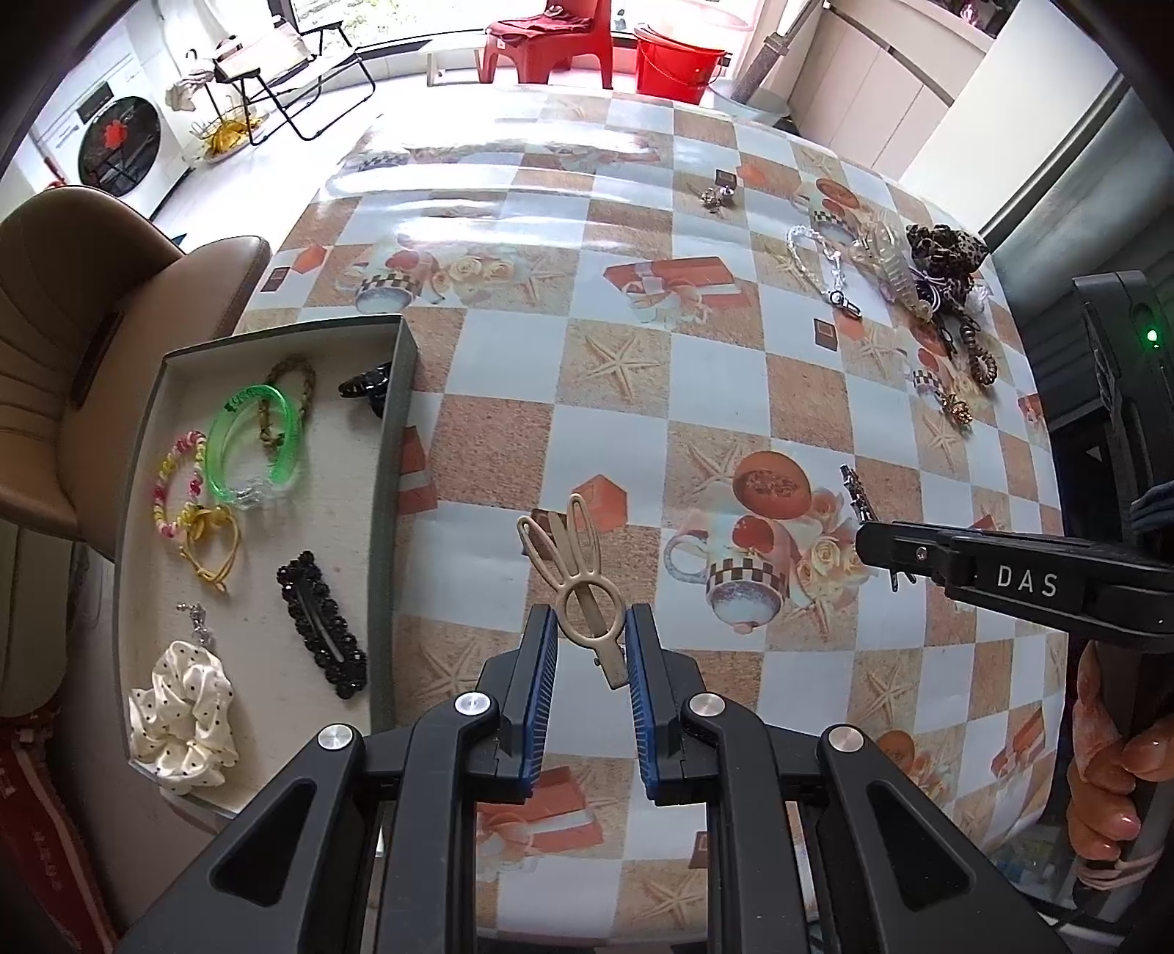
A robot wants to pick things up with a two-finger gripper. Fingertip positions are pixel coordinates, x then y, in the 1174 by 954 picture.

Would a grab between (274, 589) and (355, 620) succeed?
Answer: No

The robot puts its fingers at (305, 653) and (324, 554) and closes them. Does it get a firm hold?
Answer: No

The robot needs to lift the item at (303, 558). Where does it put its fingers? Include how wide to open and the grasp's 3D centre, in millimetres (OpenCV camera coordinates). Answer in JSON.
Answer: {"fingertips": [[288, 638], [353, 594]], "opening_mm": 51, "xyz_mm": [-148, 62, 208]}

